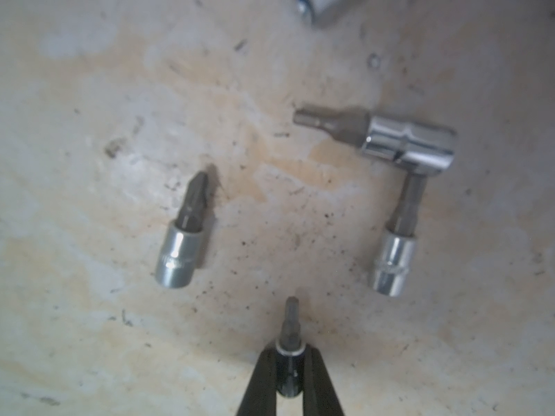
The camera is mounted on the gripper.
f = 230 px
depth of pixel (339, 173)
Give it in millimeters. No need to be exact.
66
camera to pixel (96, 262) distance pls
Give it in millimeters. No need to be exact.
80
need distance pixel (339, 173) to pixel (96, 262)
Give it in millimeters. No need to be exact.
83
Camera distance of pixel (549, 104) in millimeters? No need to be exact.
58
Estimate the camera's range to pixel (231, 355). Give it in millimeters. No need to be exact.
92
What's the depth of pixel (187, 97) in this frame in millimeters? No need to be exact.
62
